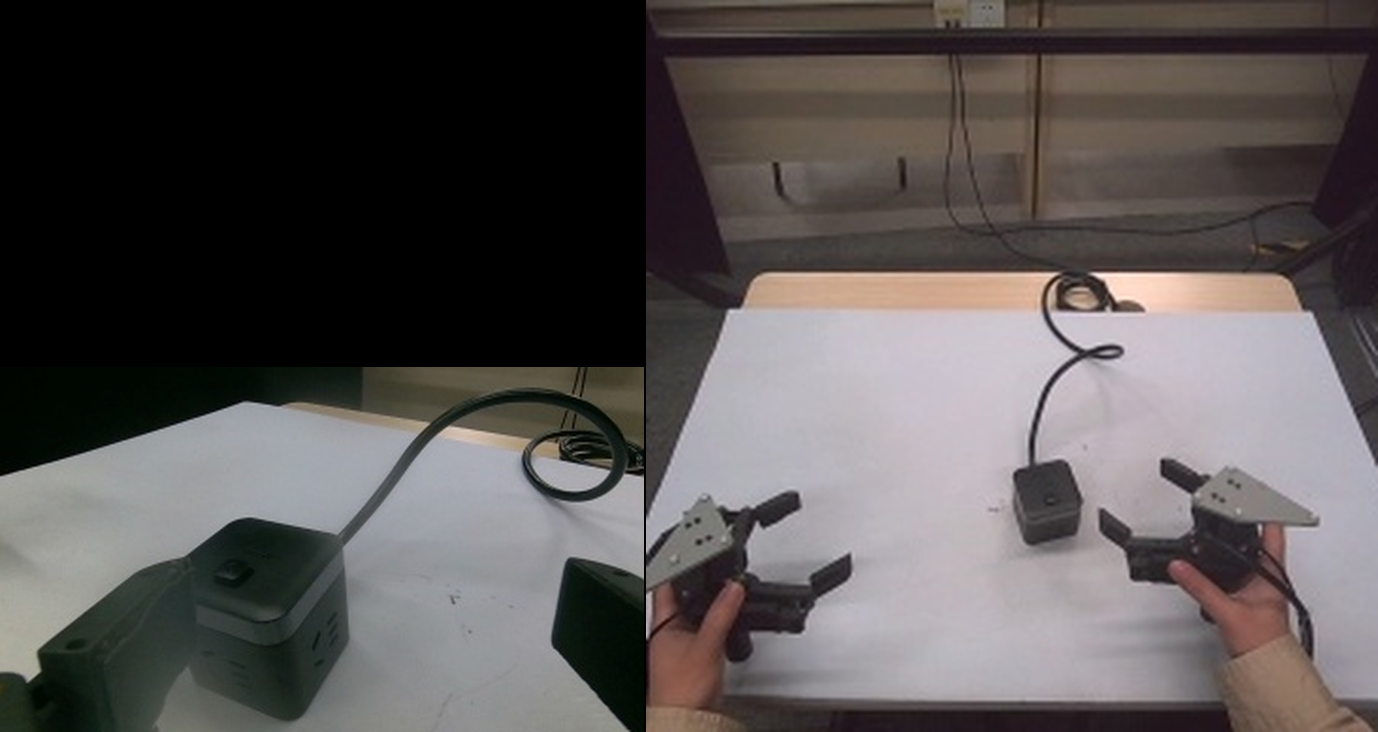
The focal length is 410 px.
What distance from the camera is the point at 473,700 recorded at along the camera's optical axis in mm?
166

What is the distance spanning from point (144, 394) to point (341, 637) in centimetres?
73.4

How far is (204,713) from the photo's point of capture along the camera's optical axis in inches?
6.82

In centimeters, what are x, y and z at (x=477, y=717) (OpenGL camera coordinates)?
(6.2, -6.7, -15.9)

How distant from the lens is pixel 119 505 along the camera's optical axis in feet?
1.16

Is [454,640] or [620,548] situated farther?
[620,548]

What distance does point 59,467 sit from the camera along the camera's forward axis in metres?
0.45

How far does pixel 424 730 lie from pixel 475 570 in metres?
0.11

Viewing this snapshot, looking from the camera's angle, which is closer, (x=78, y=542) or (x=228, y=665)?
(x=228, y=665)

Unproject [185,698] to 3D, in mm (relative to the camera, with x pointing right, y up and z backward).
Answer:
(-59, -65, -180)

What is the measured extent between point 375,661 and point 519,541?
133 mm

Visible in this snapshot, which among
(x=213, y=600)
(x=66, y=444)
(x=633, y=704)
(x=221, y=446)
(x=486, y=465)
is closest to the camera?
(x=633, y=704)

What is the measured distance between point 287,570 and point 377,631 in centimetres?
7.1

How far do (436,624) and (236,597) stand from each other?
10.7cm

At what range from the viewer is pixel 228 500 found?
0.34m

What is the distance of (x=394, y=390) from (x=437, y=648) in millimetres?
1470

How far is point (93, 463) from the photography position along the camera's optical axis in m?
0.45

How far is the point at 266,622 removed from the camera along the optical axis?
5.38 inches

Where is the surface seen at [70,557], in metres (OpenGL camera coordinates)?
(-0.174, -0.006, -0.289)

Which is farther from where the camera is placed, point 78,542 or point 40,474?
point 40,474

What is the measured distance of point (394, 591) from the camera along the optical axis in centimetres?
22.8

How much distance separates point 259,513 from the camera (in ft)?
1.05

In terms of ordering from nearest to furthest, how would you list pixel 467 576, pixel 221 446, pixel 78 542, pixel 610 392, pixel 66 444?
pixel 467 576 < pixel 78 542 < pixel 221 446 < pixel 66 444 < pixel 610 392
